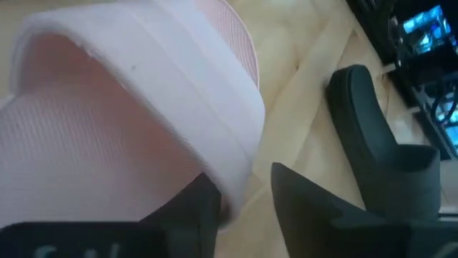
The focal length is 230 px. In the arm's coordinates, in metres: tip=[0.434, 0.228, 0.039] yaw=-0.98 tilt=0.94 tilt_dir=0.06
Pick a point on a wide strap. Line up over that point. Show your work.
Wide strap: pixel (214, 155)
Where the gripper would land: (203, 183)
Gap right in the image: about -0.025 m (as if seen from straight overhead; perspective puts the point's pixel right of the landing spot)
Gap up in the image: about 0.001 m
Image right, in the arm's axes = (cos(yaw), sin(yaw)) = (cos(-0.98), sin(-0.98)) = (0.557, -0.830)
Image up, in the arm's axes = (-sin(yaw), cos(yaw)) = (0.830, 0.557)
Move = gap right * image right + gap up * image up = -0.025 * (0.557, -0.830) + 0.001 * (0.830, 0.557) = (-0.013, 0.021) m
Target = tip + move = (0.434, 0.228) + (-0.013, 0.021) = (0.421, 0.249) m
Distance to move = sqrt((-0.013)^2 + 0.021^2) = 0.025 m
Lined up before the move (within 0.02 m)? 0.025 >= 0.02, so no
